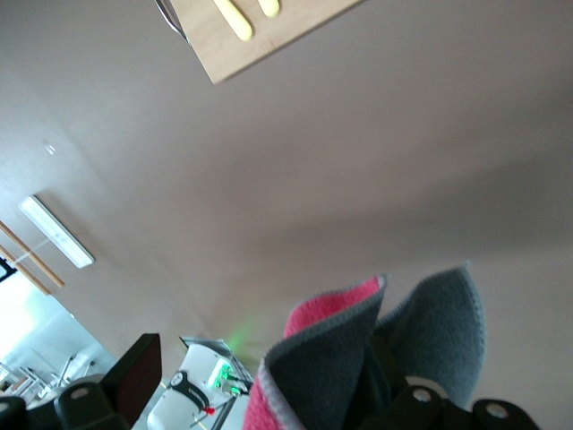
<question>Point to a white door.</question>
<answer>I can't spot any white door.</answer>
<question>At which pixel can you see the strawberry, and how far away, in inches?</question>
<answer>There isn't a strawberry in this view.</answer>
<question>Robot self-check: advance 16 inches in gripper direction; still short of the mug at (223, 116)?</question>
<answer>I can't find the mug in this picture.</answer>
